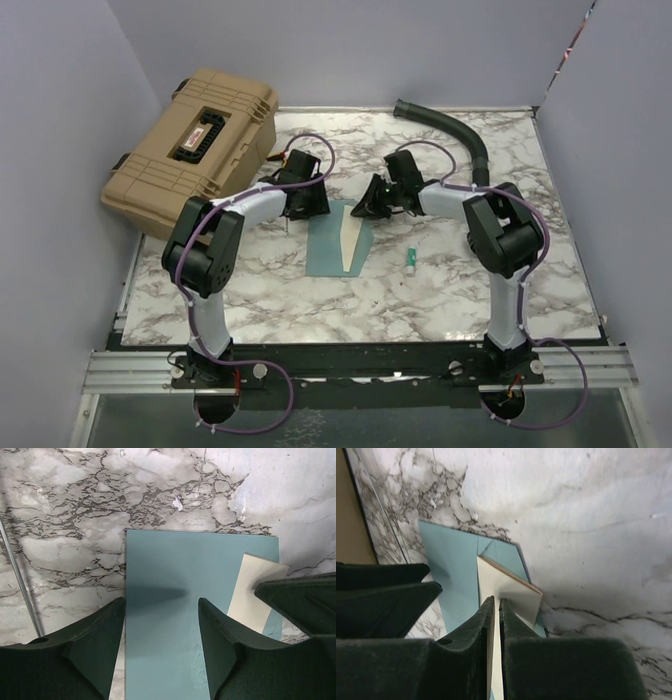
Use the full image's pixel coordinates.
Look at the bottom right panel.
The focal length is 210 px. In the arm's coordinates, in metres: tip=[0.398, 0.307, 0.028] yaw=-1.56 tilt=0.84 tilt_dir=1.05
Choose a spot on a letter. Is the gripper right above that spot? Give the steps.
Letter: at (512, 585)
Going straight down, the gripper lands at: (506, 597)
Gap right in the picture ~ 0.007 m
Gap up in the picture ~ 0.014 m
Picture right, in the arm's axes = (cos(yaw), sin(yaw)) = (cos(-1.56), sin(-1.56)) = (0.011, -1.000)
Picture up, in the arm's axes = (-sin(yaw), cos(yaw)) = (1.000, 0.011)
Move = gap right * picture right + gap up * picture up = 0.007 * (0.011, -1.000) + 0.014 * (1.000, 0.011) = (0.014, -0.007) m
New position = tip + move = (0.398, 0.307) + (0.014, -0.007) = (0.412, 0.300) m
Length of the move = sqrt(0.014**2 + (-0.007)**2) = 0.016 m
Lined up (within 0.02 m)? 0.016 < 0.02, so yes
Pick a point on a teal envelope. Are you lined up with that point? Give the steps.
Teal envelope: at (454, 561)
Going straight down, the gripper lands at: (506, 597)
Gap right in the picture ~ -0.063 m
Gap up in the picture ~ 0.013 m
Picture right, in the arm's axes = (cos(yaw), sin(yaw)) = (cos(-1.56), sin(-1.56)) = (0.011, -1.000)
Picture up, in the arm's axes = (-sin(yaw), cos(yaw)) = (1.000, 0.011)
Move = gap right * picture right + gap up * picture up = -0.063 * (0.011, -1.000) + 0.013 * (1.000, 0.011) = (0.012, 0.063) m
New position = tip + move = (0.398, 0.307) + (0.012, 0.063) = (0.410, 0.370) m
Length of the move = sqrt(0.012**2 + 0.063**2) = 0.064 m
Lined up (within 0.02 m)? 0.064 >= 0.02, so no
